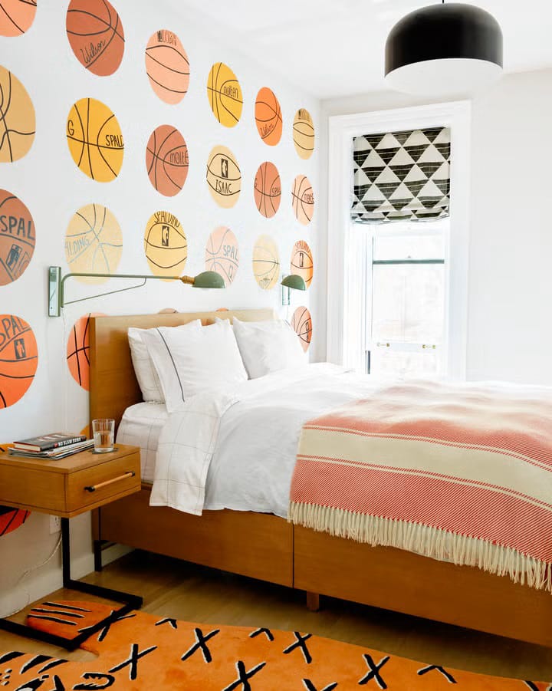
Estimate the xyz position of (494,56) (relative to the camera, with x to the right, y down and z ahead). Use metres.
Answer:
(0.78, -1.03, 2.35)

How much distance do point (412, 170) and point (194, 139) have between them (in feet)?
5.96

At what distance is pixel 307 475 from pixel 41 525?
3.56 ft

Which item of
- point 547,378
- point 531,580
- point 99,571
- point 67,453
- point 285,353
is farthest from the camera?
point 547,378

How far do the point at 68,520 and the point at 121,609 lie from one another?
0.42 metres

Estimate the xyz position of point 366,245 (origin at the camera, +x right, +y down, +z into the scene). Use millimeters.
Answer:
(679, -757, 4984)

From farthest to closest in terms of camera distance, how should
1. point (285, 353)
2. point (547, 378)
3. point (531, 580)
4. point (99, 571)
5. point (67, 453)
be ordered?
1. point (547, 378)
2. point (285, 353)
3. point (99, 571)
4. point (67, 453)
5. point (531, 580)

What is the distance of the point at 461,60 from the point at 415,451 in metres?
1.37

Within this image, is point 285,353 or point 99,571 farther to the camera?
point 285,353

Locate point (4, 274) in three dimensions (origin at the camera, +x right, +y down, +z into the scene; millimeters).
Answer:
(-985, -256, 2396)

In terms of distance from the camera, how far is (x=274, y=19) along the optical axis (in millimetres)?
3465

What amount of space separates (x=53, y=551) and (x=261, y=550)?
865 millimetres

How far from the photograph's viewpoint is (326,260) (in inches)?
195

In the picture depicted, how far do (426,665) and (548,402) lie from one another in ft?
4.05

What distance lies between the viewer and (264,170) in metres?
4.15

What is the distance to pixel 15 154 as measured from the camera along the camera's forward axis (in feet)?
7.98

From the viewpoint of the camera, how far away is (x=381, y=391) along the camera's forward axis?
9.97ft

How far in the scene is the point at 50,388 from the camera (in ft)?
8.61

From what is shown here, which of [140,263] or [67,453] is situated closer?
[67,453]

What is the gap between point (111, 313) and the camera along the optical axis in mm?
2932

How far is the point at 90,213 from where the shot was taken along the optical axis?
110 inches

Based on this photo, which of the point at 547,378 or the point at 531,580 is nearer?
the point at 531,580

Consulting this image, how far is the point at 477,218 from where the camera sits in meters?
4.43
